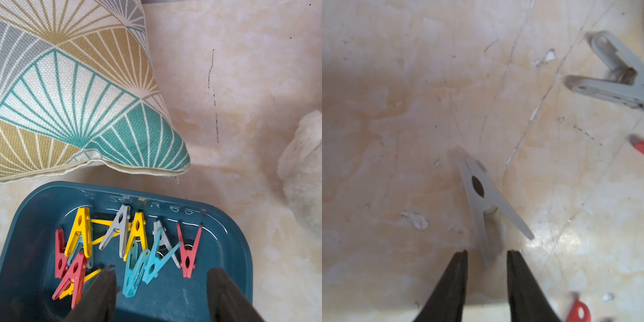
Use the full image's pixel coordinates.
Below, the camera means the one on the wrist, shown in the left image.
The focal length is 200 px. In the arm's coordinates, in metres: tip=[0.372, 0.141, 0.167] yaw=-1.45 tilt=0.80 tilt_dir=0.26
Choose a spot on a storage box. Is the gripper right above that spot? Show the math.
Storage box: at (10, 243)
Spot straight below the gripper: (177, 262)
Error right in the picture ≈ -0.174 m
Error up in the picture ≈ 0.017 m
Picture right, in the arm's axes = (cos(yaw), sin(yaw)) = (cos(-1.45), sin(-1.45)) = (0.121, -0.993)
Picture up, in the arm's axes = (-sin(yaw), cos(yaw)) = (0.993, 0.121)
Move = error right * picture right + error up * picture up = -0.174 * (0.121, -0.993) + 0.017 * (0.993, 0.121) = (-0.004, 0.175) m
New position = tip + move = (0.372, 0.141) + (-0.004, 0.175) = (0.368, 0.316) m
Distance to move = sqrt((-0.004)^2 + 0.175^2) = 0.175 m
Lined up (within 0.02 m)? 0.175 >= 0.02, so no
